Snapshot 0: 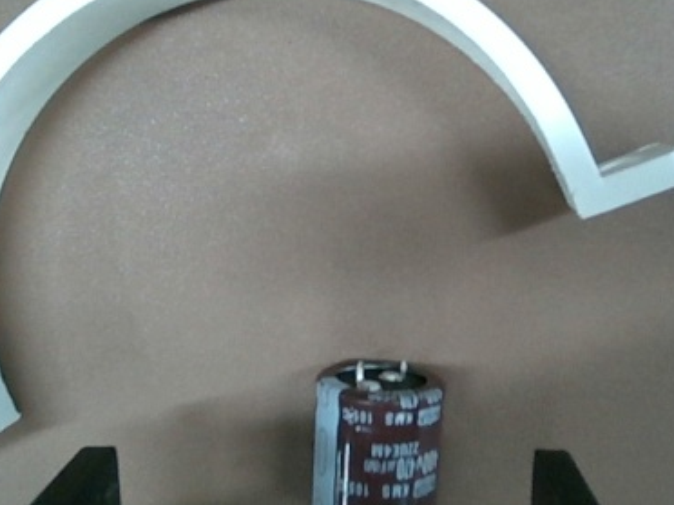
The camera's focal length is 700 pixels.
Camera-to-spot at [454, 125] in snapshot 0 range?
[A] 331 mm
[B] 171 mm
[B]
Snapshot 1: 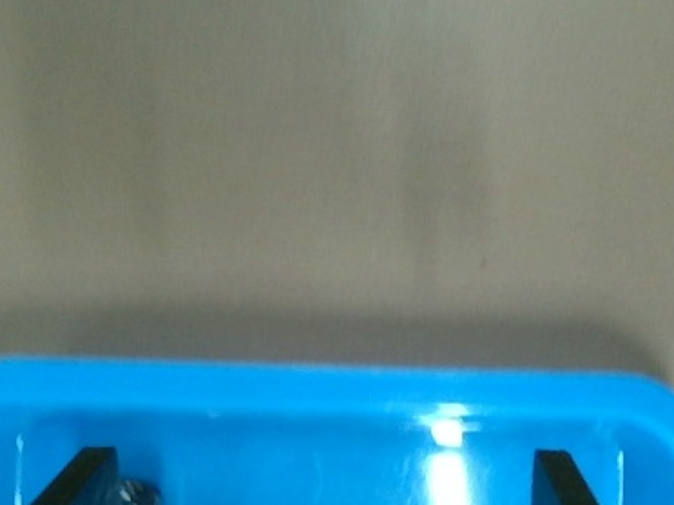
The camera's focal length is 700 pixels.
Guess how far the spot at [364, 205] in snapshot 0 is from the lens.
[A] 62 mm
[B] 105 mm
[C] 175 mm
[C]
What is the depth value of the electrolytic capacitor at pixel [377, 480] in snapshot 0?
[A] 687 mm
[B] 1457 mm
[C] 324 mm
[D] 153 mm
[D]
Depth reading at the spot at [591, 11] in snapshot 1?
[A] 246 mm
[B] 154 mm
[A]
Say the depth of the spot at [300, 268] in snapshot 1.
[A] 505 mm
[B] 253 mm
[B]
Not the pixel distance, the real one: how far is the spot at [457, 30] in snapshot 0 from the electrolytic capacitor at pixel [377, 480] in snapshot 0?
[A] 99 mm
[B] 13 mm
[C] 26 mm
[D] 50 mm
[A]
